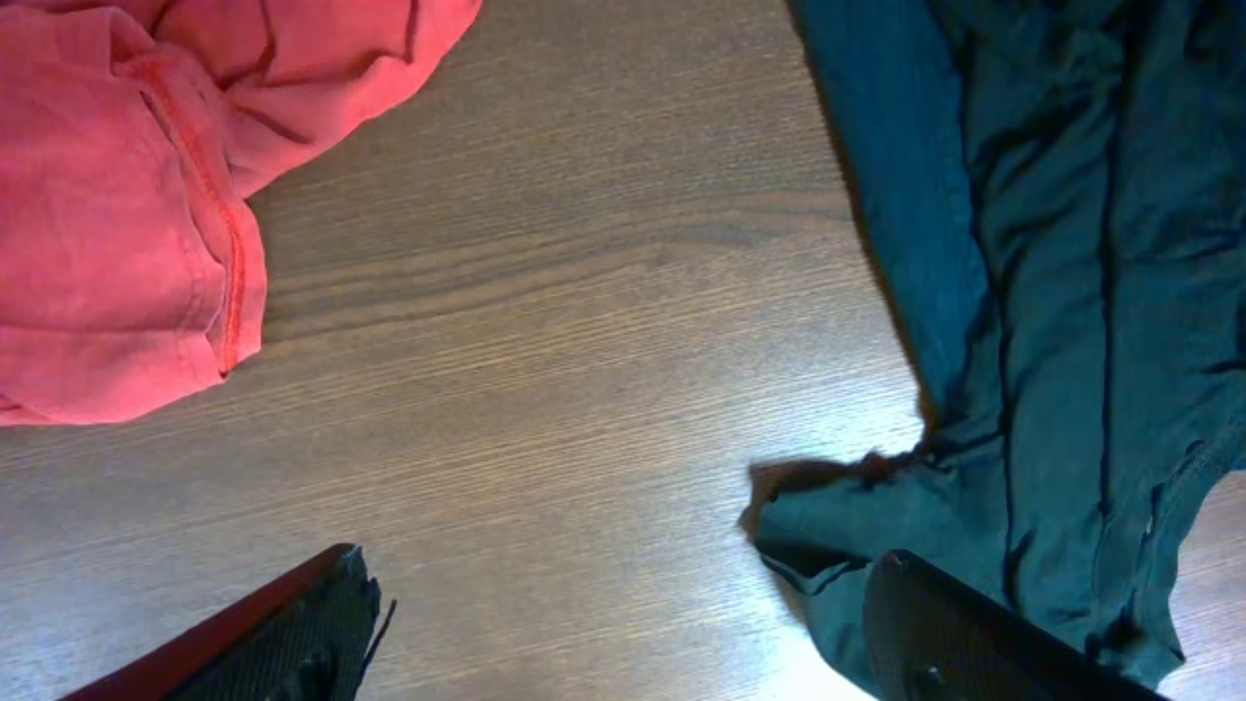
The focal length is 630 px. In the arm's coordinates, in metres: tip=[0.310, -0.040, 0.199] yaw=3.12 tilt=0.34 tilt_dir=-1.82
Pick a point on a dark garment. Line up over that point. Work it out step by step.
Dark garment: pixel (1040, 117)
Going straight down, the gripper lands at: (585, 378)
Offset right in the picture ≈ 0.197 m
Offset up in the picture ≈ 0.118 m
Picture right, in the arm's axes = (cos(yaw), sin(yaw)) = (cos(3.12), sin(3.12)) = (-1.000, 0.022)
Picture up, in the arm's axes = (-sin(yaw), cos(yaw)) = (-0.022, -1.000)
Move = offset right × picture right + offset up × picture up = 0.197 × (-1.000, 0.022) + 0.118 × (-0.022, -1.000) = (-0.200, -0.114) m
New position = tip + move = (0.310, -0.040) + (-0.200, -0.114) = (0.110, -0.154) m
Distance to move = √((-0.200)² + (-0.114)²) = 0.230 m
Lined up before the move (within 0.02 m)? 0.230 ≥ 0.02, so no
